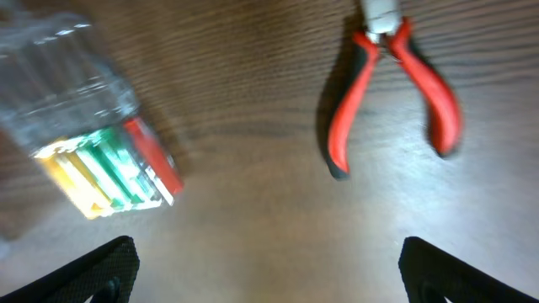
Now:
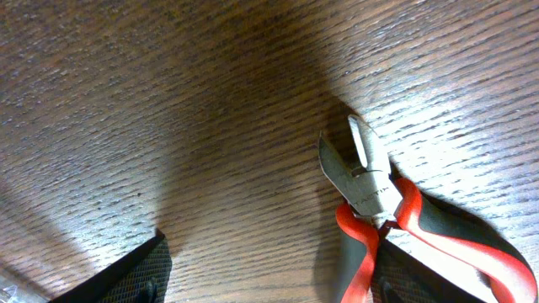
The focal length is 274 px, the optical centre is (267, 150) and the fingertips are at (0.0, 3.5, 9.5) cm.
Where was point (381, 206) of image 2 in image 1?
[387, 24]
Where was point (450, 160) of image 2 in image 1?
[437, 5]
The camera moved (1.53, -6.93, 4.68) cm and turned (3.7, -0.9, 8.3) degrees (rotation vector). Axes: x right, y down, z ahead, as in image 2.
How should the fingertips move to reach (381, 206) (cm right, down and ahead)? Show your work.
Same point in image 1: (387, 24)
Lens distortion: small
Corrected for the turn = (387, 24) rotated by (-3.7, 0.9, -8.3) degrees = (371, 28)
Disparity in y = 28 − 206 = -178 px
Pixels from centre = 28 − 150 = -122 px
Depth = (focal length × move down − pixels from centre × move ahead) / disparity = (274 × (-6.93) − (-122) × 4.68) / (-178) = (-1898.82 − (-570.96)) / (-178) = -1327.86 / (-178) = 7.5 cm
Right of the camera = (x − centre x) × depth / focal length = (381 − 267) × 7.5 / 274 = 3.1 cm
Down from the camera = (y − centre y) × depth / focal length = (206 − 150) × 7.5 / 274 = 1.5 cm
From the fingertips = (right, down, depth) − fingertips = (3.1, 1.5, 7.5) − (0.0, 3.5, 9.5) = (3.1, -2.0, -2.0) cm
Between the fingers? no
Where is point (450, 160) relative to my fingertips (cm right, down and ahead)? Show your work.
Same point in image 1: (437, 5)
Lens distortion: small
Corrected for the turn = (437, 5) rotated by (-3.7, 0.9, -8.3) degrees = (416, 3)
Disparity in y = 3 − 160 = -157 px
Pixels from centre = 3 − 150 = -147 px
Depth = (focal length × move down − pixels from centre × move ahead) / disparity = (274 × (-6.93) − (-147) × 4.68) / (-157) = (-1898.82 − (-687.96)) / (-157) = -1210.86 / (-157) = 7.7 cm
Right of the camera = (x − centre x) × depth / focal length = (450 − 267) × 7.7 / 274 = 5.1 cm
Down from the camera = (y − centre y) × depth / focal length = (160 − 150) × 7.7 / 274 = 0.3 cm
From the fingertips = (right, down, depth) − fingertips = (5.1, 0.3, 7.7) − (0.0, 3.5, 9.5) = (5.1, -3.2, -1.8) cm
Between the fingers? no
